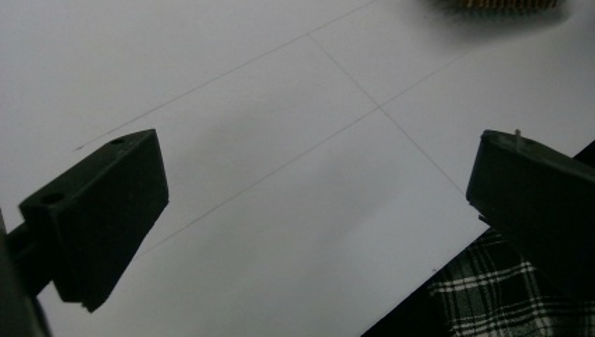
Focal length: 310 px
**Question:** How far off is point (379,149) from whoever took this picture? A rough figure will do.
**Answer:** 21cm

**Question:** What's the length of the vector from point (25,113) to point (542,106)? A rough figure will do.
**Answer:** 38cm

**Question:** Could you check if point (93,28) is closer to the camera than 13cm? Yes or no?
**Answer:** No

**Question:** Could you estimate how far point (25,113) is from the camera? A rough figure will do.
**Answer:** 22cm

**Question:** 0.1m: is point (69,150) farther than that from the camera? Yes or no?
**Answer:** Yes

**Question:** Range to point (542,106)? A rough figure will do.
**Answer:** 23cm

